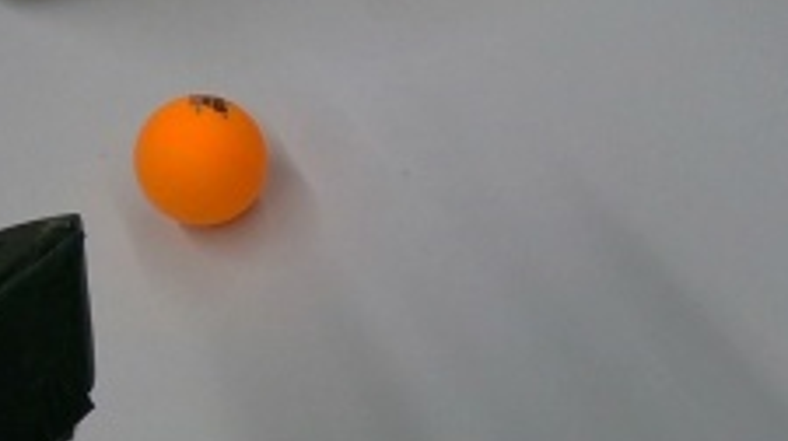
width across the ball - 39 millimetres.
